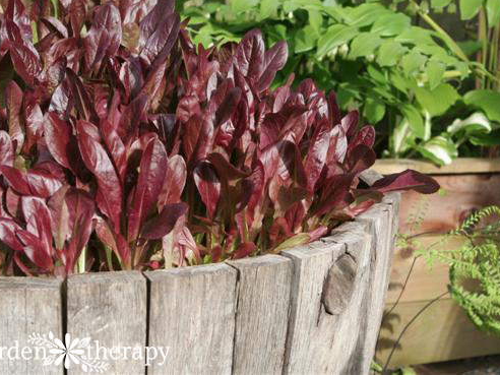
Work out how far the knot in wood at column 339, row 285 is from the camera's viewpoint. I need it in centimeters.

127.4 centimeters

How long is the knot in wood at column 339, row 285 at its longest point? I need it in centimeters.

6.5 centimeters

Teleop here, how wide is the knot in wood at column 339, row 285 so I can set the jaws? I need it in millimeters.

30 millimeters

